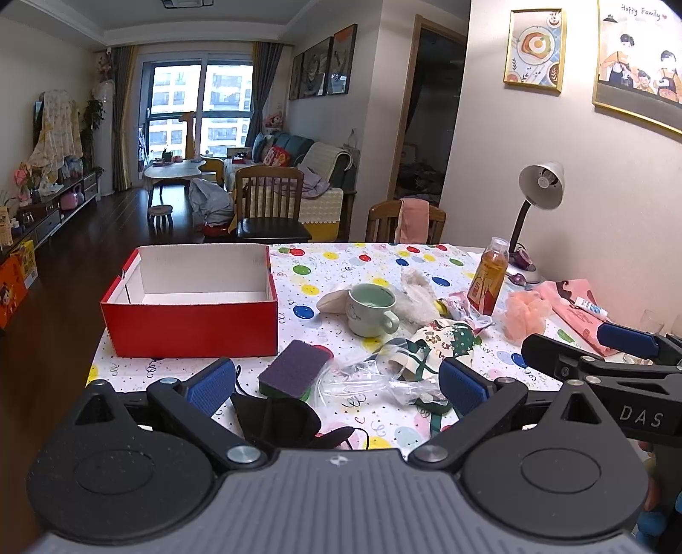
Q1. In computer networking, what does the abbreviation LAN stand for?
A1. Local area network

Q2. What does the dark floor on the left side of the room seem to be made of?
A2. It seems to be made of wood.

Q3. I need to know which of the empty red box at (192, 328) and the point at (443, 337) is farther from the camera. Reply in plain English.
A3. The farther one is the point at (443, 337).

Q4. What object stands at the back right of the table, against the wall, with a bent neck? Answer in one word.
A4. Lamp

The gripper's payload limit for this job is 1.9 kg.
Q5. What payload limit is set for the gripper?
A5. The payload limit is 1.9 kg.

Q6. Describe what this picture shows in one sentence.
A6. A robotic gripper faces a dotted tablecloth cluttered with household items, with a dining and living area stretching back to a bright window.

